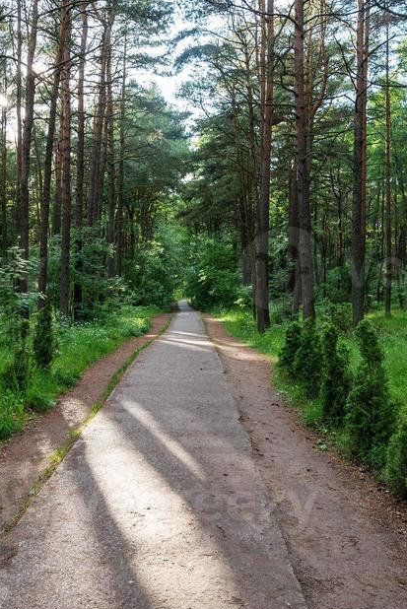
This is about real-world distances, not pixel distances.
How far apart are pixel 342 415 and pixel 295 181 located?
12.7 m

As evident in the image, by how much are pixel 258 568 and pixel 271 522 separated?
2.24 feet

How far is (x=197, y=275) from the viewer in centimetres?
3519

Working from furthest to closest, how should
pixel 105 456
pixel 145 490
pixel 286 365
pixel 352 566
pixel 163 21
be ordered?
pixel 163 21
pixel 286 365
pixel 105 456
pixel 145 490
pixel 352 566

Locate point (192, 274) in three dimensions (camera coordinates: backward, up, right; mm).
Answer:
(-36181, 2195, -791)

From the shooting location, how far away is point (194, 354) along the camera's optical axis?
13.0 m

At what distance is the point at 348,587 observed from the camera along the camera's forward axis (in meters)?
3.17

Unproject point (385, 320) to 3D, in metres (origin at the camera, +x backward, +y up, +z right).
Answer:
(-20.11, -0.61, 7.15)

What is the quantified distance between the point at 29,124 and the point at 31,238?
1367cm

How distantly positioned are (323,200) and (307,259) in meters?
15.9

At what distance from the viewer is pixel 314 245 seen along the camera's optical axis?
28.5 meters

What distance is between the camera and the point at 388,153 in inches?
823

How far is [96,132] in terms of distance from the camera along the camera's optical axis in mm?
19497

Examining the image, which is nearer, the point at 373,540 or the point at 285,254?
the point at 373,540

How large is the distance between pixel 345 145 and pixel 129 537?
17.0 m

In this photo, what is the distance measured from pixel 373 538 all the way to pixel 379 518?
1.27 ft

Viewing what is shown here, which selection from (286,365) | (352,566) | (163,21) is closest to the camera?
(352,566)

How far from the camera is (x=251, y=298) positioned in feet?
84.5

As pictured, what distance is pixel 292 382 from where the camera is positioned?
9.19 m

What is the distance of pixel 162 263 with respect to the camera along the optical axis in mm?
33210

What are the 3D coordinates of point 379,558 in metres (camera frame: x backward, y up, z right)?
(-3.58, -1.73, 1.21)

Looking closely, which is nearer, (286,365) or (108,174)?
(286,365)
